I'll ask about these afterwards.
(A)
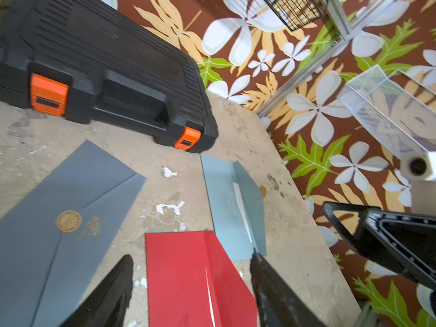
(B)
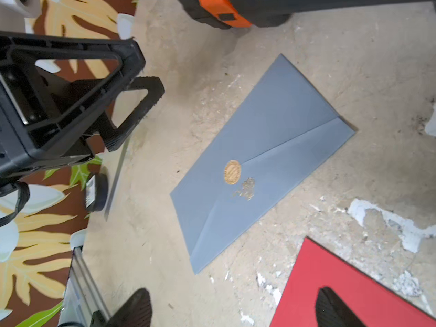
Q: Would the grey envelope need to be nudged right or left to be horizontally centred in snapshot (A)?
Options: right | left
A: right
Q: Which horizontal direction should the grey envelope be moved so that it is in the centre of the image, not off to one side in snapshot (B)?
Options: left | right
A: left
